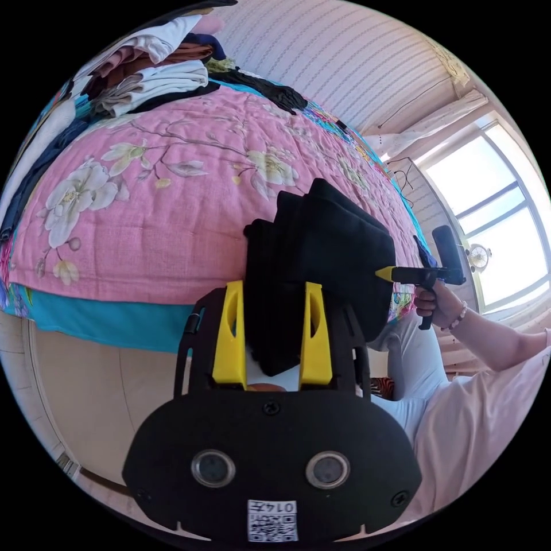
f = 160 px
Say the depth of the pink flowered quilt @ 173,189. Report lengths in cm. Tell me briefly. -> Around 18.5 cm.
Say the depth of the bed @ 143,229. Report lengths in cm. Tell me briefly. -> Around 15.9 cm.
Say the depth of the spot at 410,372. Report lengths in cm. Tell me briefly. -> Around 40.2 cm.
Say the depth of the spot at 414,242. Report lengths in cm. Tell me briefly. -> Around 80.1 cm.
Say the depth of the spot at 228,237. Report lengths in cm. Tell me briefly. -> Around 21.6 cm.
Say the depth of the spot at 245,190. Report lengths in cm. Tell me briefly. -> Around 25.1 cm.
